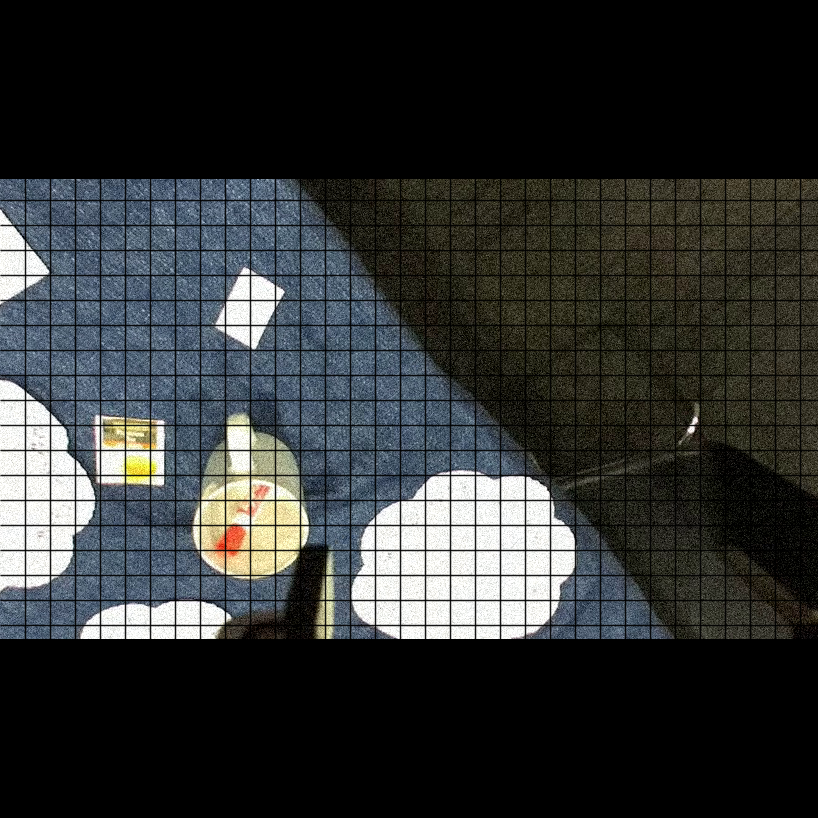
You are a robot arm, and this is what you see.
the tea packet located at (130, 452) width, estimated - 2.3 in
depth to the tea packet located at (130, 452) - 24.2 in
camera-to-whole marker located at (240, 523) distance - 21.1 in
